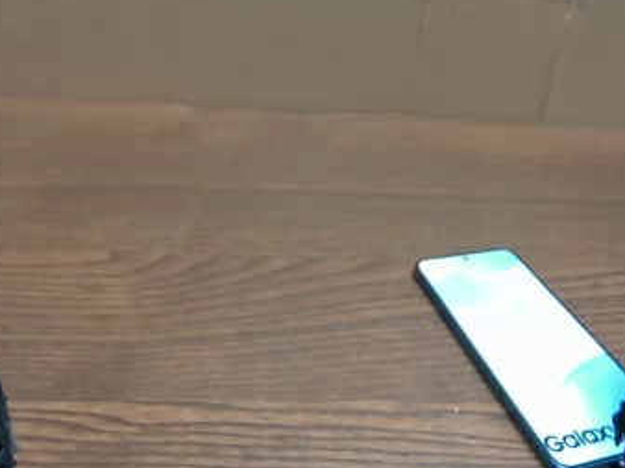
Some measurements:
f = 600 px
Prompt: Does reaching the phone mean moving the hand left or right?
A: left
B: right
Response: B

